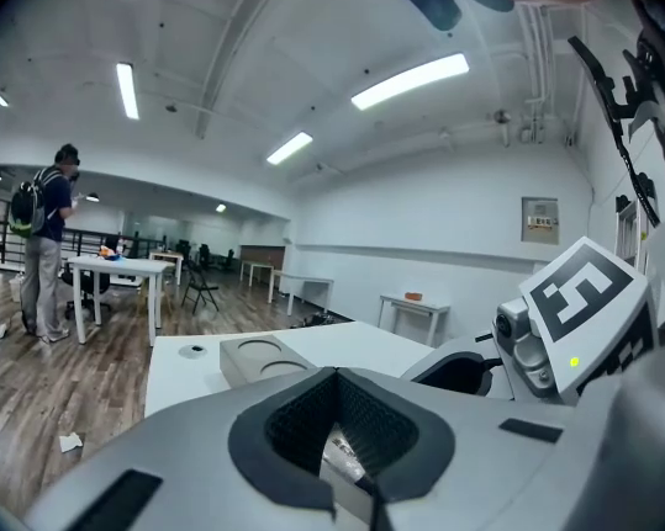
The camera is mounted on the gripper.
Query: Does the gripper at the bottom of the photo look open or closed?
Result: It looks open, with a gap between its dark padded jaws.
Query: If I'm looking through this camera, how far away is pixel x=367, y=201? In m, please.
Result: 3.38 meters.
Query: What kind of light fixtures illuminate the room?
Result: The room is lit by long, bright white lights on the ceiling.
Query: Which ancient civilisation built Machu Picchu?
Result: The Inca
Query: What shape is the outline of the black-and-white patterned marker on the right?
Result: Square
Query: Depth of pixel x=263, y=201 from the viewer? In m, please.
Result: 4.37 meters.
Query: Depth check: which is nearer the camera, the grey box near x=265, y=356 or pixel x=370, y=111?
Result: The grey box near x=265, y=356.
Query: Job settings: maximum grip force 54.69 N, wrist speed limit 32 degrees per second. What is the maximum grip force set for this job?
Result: The maximum grip force is 54.69 N.
